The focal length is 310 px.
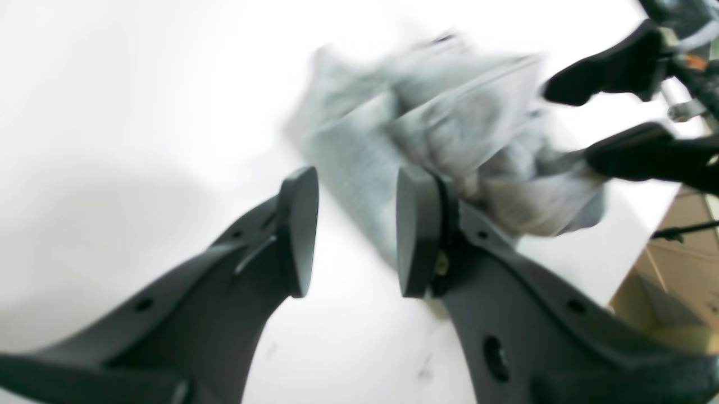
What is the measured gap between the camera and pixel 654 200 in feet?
1.288

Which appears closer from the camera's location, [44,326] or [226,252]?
[226,252]

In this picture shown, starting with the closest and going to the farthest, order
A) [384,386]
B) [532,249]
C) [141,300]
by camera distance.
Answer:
[141,300] → [384,386] → [532,249]

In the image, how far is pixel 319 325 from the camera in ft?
0.629

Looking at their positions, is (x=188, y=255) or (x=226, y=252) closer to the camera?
(x=226, y=252)

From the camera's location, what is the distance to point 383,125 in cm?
21.0

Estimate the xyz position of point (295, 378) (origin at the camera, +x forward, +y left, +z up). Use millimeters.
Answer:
(179, 41, -102)

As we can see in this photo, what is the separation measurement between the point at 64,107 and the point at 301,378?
0.651ft

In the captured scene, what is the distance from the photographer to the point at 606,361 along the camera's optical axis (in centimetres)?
4.5

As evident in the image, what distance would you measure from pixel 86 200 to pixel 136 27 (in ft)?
0.350

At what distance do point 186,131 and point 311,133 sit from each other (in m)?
0.074

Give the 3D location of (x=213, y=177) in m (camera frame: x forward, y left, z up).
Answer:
(0.180, 0.090, 0.016)

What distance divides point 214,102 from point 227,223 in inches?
3.00

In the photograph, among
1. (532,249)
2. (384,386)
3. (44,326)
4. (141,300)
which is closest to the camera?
(141,300)

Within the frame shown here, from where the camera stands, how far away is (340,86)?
0.221 meters

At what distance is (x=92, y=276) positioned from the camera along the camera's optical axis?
5.90 inches

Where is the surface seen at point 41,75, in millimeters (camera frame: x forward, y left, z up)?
(157, 171, 69)

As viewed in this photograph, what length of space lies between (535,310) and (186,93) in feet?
0.683

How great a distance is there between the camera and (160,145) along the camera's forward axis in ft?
0.566

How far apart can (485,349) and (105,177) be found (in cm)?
19.4

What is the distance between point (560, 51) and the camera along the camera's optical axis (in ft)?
1.165

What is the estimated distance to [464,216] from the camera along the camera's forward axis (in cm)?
9.2

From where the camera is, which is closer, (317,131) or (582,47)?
(317,131)
